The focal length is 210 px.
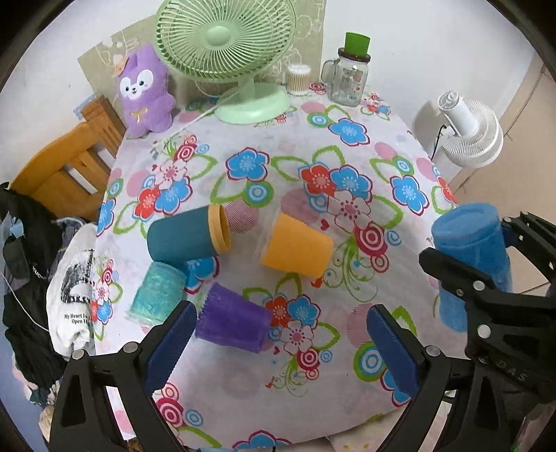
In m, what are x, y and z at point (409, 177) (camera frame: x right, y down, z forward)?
(0.243, -0.121, 0.336)

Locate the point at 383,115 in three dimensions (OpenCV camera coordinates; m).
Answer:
(0.253, -0.311, 0.411)

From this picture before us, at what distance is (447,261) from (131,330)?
37.2cm

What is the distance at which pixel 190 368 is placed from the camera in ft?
0.747

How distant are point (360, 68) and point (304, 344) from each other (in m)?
0.522

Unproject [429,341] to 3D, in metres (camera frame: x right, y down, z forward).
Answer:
(0.219, 0.146, 0.231)

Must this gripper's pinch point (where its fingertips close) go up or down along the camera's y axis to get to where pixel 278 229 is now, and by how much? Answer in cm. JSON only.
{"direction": "up", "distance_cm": 4.8}

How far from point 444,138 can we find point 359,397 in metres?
0.806

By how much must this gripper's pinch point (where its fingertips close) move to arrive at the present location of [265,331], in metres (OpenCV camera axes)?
(-0.014, 0.056, 0.073)

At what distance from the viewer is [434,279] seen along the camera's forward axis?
0.265 m

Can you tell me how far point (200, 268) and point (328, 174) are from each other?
0.249 m

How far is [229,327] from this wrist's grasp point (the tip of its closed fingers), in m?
0.095

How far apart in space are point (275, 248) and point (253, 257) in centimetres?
7.1

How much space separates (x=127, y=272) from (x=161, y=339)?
0.281 meters

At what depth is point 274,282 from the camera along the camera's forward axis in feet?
0.892

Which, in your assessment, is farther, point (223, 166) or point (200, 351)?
point (223, 166)

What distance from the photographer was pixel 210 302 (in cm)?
19.8

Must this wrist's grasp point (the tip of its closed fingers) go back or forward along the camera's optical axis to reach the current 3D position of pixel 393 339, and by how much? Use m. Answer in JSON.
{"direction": "back", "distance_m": 0.053}

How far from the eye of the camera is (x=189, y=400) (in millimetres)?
209

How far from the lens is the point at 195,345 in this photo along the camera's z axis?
24.0 cm

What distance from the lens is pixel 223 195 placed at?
32.2 cm

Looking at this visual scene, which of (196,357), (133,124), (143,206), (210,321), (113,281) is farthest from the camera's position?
(133,124)

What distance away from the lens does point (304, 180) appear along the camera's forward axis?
0.330m

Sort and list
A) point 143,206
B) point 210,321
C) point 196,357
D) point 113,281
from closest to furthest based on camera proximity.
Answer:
1. point 210,321
2. point 196,357
3. point 113,281
4. point 143,206

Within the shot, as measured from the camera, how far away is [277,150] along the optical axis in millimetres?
356

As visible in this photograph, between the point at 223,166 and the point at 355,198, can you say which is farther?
the point at 223,166
